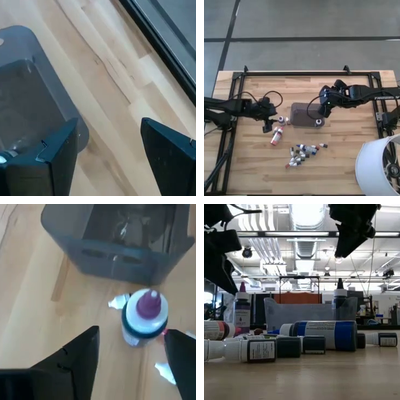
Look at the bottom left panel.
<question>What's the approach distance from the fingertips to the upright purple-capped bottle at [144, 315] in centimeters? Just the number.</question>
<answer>1.5</answer>
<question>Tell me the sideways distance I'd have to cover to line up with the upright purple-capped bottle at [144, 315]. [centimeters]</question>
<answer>0.8 right</answer>
